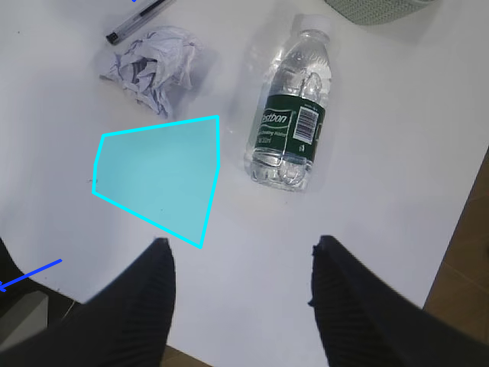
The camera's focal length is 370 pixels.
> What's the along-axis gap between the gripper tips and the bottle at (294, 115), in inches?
About 9.3 inches, forward only.
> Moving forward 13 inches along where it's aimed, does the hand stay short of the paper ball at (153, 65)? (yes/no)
No.
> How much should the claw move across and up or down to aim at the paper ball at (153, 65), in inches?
That's 2.8 inches to the left and 0.8 inches up.
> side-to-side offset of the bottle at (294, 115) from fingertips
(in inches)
My estimate is 2.1 inches to the right.
